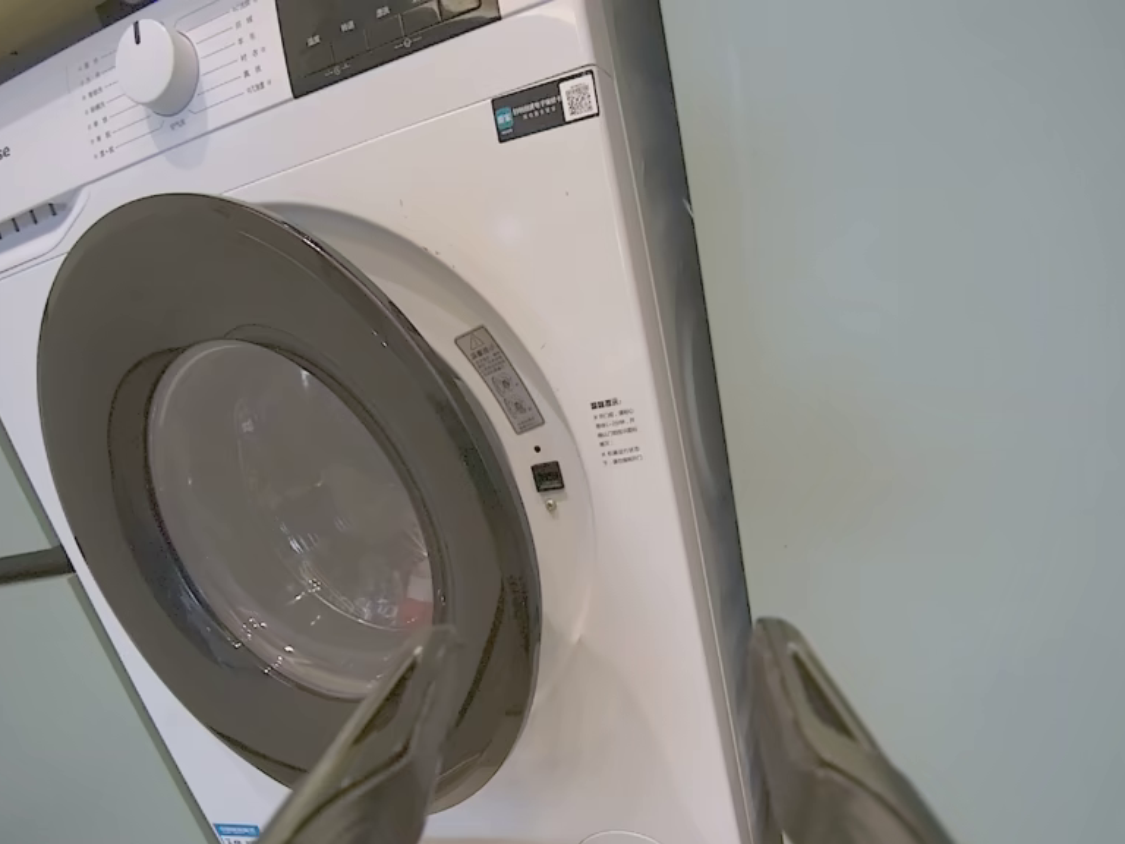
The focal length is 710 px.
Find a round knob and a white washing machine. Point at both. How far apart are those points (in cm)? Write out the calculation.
Round knob: at (153, 49), depth ≈ 48.5 cm
White washing machine: at (427, 148), depth ≈ 47.2 cm
Offset across the image ≈ 21.7 cm
Depth offset = 48.5 - 47.2 = 1.3 cm
Total distance = √(offset across the image² + depth offset²) = √(21.7² + 1.3²) = 21.7 cm
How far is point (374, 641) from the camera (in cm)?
63.0
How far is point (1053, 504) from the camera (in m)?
0.48
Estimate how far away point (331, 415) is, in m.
0.57
